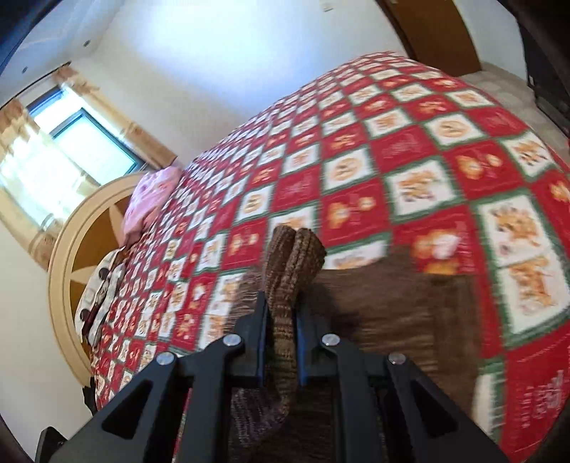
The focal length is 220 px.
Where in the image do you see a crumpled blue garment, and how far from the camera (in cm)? I don't see a crumpled blue garment.
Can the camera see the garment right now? Yes
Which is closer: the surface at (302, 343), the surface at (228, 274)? The surface at (302, 343) is closer.
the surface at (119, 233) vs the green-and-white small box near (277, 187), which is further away The camera can't see the green-and-white small box from here.
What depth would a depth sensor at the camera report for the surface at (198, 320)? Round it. Depth: 33 cm.
